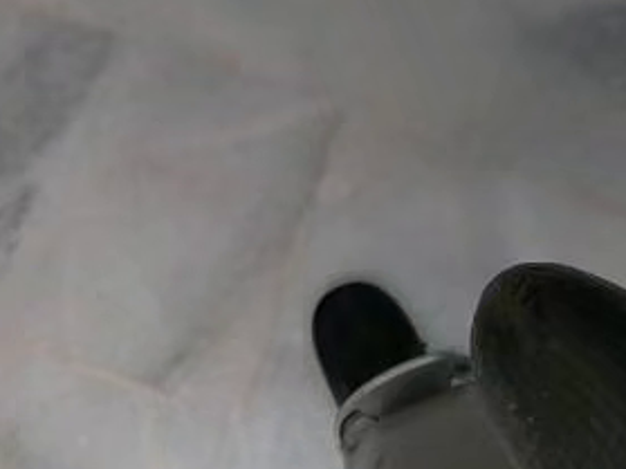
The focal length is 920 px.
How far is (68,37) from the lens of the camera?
2.224 ft

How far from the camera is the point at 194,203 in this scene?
66.8cm

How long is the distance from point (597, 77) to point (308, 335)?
0.27 metres

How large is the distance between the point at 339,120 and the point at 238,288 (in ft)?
0.46

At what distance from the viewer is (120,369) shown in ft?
2.19

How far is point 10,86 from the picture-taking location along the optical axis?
678 mm

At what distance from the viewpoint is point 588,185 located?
0.66 metres

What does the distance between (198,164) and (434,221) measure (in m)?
0.17

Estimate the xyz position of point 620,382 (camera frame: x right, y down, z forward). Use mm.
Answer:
(24, 12, 78)

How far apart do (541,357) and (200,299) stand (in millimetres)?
587

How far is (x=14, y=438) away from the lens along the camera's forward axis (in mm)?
667

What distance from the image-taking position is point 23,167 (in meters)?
0.67

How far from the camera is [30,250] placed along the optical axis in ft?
2.20

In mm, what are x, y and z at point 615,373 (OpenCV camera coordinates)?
(24, 11, 79)

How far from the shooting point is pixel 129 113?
672 millimetres

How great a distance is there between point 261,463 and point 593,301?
0.60 meters

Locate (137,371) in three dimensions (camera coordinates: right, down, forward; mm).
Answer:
(-130, 102, 666)

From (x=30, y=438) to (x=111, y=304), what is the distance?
0.395 feet
